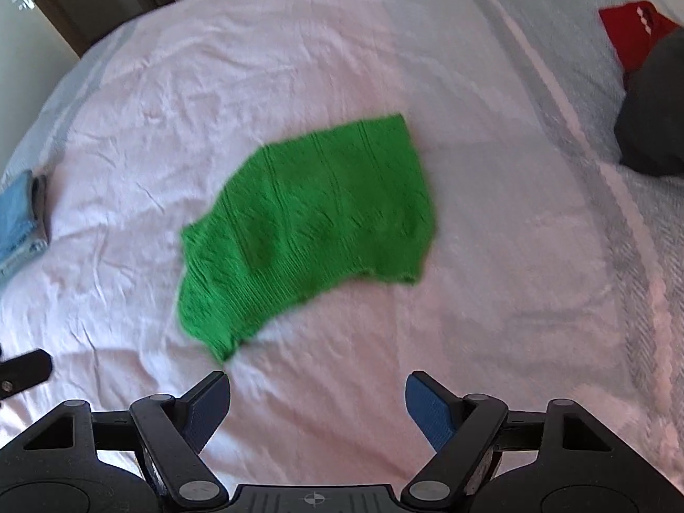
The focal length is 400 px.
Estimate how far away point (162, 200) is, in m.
0.636
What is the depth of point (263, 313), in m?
0.453
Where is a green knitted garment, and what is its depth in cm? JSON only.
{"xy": [319, 210], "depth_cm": 46.0}
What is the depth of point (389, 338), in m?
0.426
